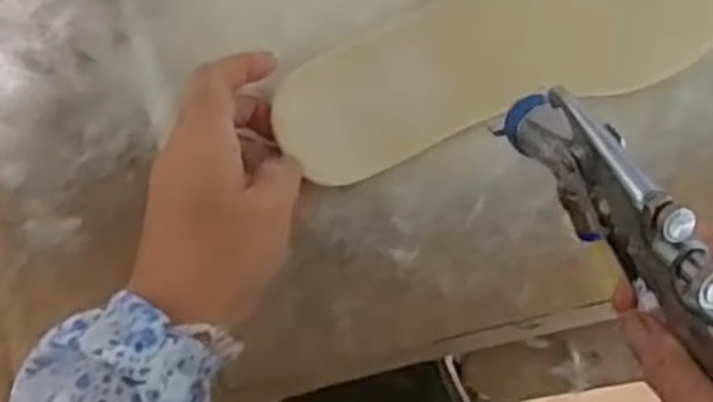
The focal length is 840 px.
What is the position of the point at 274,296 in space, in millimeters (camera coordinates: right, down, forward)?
(-39, 47, 446)

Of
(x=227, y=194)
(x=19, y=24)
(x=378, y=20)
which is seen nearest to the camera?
(x=227, y=194)

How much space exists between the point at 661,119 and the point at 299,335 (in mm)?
223

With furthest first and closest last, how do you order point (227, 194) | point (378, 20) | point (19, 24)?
point (19, 24), point (378, 20), point (227, 194)

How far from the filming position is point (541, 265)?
44.0cm

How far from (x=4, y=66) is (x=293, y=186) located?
182mm

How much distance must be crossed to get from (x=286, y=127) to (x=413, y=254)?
0.094 metres

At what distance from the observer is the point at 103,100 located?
467 mm

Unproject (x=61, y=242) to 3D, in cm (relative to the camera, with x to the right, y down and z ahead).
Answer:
(-14.9, 1.9, 46.3)

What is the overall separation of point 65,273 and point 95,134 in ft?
0.238

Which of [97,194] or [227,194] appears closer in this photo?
[227,194]

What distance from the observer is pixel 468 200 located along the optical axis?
0.443 m

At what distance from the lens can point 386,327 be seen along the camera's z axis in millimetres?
449

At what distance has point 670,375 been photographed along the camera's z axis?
30.4 centimetres

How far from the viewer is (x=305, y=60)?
41.6 centimetres

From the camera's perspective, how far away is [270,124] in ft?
1.362

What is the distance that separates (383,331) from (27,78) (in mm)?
229

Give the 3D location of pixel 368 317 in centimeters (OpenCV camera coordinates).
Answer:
(0.8, 5.9, 44.6)

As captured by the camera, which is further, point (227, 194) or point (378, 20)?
point (378, 20)

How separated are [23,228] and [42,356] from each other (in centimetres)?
12.8

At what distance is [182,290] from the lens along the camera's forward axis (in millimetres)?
336

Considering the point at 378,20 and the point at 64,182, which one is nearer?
the point at 378,20

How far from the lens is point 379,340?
45.0cm
